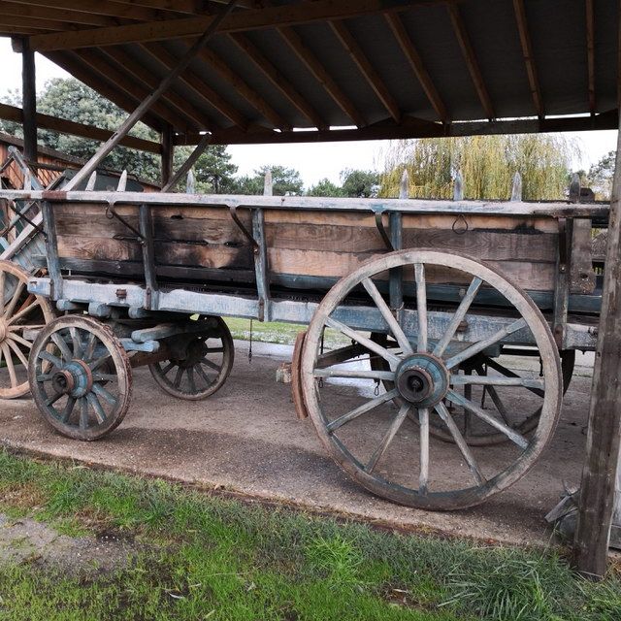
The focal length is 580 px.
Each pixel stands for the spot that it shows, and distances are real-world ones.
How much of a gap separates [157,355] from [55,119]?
4983mm

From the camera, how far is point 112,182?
21.3 ft

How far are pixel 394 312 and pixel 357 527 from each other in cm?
131

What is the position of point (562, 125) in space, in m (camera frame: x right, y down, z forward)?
(2.96, -2.17, 6.84)

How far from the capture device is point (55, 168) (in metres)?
6.80

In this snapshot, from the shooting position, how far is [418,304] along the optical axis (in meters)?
3.31

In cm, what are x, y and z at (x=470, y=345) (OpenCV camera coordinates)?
(96, 21, 350)

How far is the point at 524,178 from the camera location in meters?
15.3

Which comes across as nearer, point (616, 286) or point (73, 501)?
point (616, 286)

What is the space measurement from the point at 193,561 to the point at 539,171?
14.7 meters

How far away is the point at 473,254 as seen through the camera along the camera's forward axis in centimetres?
346

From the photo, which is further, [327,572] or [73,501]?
[73,501]

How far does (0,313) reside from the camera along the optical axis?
18.2 ft

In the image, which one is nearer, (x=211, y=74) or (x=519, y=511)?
(x=519, y=511)

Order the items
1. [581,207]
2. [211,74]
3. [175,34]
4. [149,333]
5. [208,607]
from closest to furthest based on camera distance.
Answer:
[208,607], [581,207], [149,333], [175,34], [211,74]

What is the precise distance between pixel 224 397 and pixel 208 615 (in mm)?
3606

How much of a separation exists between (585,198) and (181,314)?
347 centimetres

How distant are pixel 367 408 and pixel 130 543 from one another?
148cm

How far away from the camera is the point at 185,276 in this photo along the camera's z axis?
172 inches

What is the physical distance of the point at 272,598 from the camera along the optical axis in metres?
2.56

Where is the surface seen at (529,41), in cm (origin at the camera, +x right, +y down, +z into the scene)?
(204, -251, 544)

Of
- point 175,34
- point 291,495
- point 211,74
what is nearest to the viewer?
point 291,495

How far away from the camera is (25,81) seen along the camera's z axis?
23.6ft
